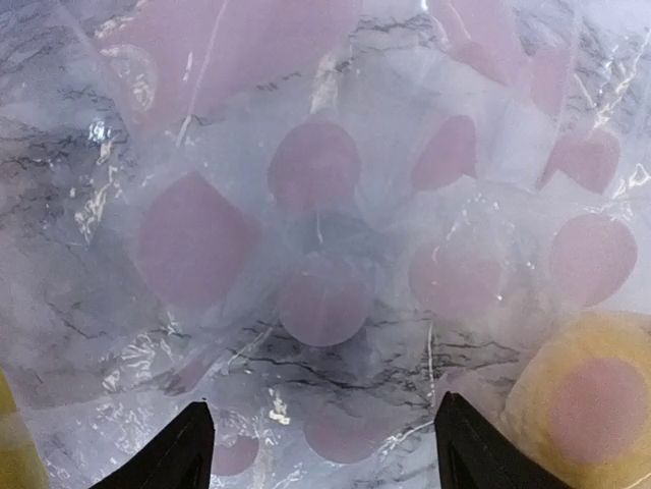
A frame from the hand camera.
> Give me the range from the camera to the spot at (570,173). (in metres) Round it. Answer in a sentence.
It's roughly 0.11 metres from the lens.
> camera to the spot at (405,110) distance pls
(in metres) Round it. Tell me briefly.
About 0.11 metres from the camera.
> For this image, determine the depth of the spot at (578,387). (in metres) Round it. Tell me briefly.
0.11 metres, roughly.
